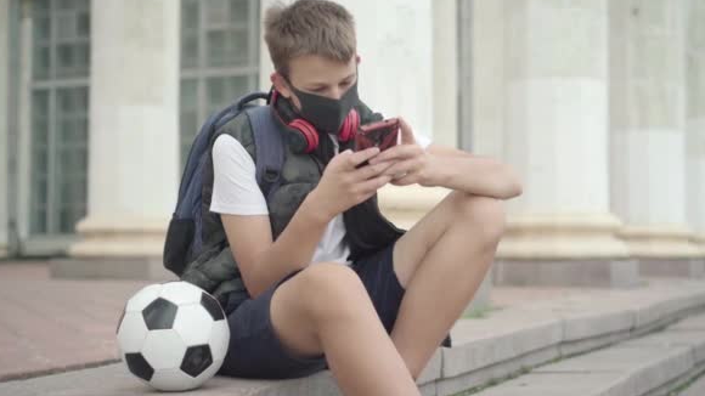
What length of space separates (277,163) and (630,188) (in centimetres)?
923

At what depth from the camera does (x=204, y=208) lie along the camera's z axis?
3211 millimetres

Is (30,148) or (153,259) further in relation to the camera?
(30,148)

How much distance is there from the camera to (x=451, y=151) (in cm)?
340

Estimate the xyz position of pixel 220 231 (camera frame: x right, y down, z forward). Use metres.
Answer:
(-0.40, 0.10, 3.23)

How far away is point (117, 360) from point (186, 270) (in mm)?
1009

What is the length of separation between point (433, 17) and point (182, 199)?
6.34 metres

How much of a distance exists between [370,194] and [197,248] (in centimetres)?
65

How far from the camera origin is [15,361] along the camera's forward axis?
4.08m

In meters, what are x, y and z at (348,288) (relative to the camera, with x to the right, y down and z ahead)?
(-0.01, 0.24, 2.80)

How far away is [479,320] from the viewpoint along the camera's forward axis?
5.57 metres

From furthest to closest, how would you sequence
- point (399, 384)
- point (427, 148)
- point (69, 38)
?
point (69, 38) > point (427, 148) > point (399, 384)

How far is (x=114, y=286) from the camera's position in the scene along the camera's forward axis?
900cm

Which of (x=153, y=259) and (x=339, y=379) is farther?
(x=153, y=259)

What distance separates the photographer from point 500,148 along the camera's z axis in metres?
10.3

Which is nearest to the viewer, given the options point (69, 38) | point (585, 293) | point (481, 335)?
point (481, 335)

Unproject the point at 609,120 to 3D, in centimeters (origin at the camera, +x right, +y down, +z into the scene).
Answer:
(289, -87, 1194)

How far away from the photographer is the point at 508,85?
974 centimetres

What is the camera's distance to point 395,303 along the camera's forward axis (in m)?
3.26

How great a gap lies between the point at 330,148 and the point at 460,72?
4.01 m

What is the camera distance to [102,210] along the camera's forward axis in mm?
10449

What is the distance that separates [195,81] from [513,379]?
38.7 ft

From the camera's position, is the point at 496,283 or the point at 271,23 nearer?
the point at 271,23
